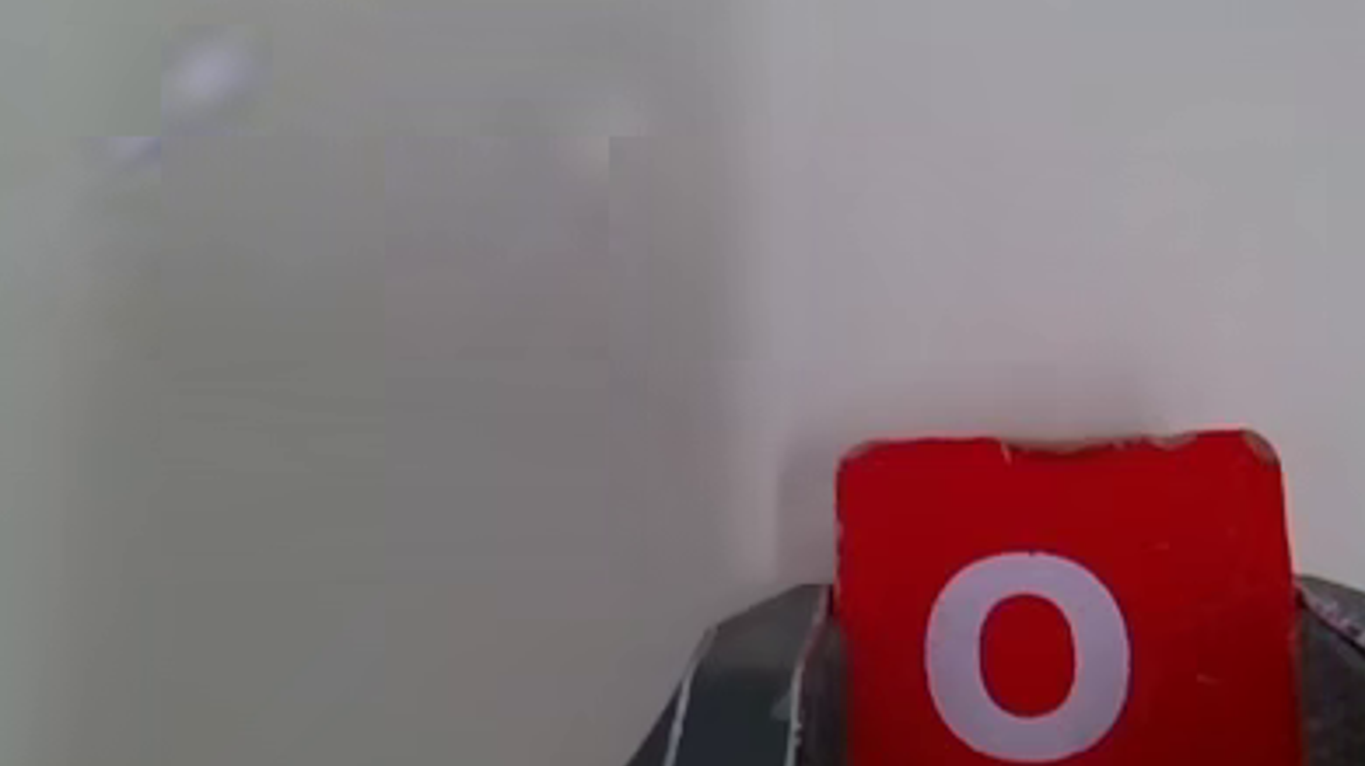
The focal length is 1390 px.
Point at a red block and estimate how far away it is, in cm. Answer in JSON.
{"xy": [1069, 617], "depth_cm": 9.6}
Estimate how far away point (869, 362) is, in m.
0.110
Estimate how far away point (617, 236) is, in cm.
11.3
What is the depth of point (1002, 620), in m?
0.096
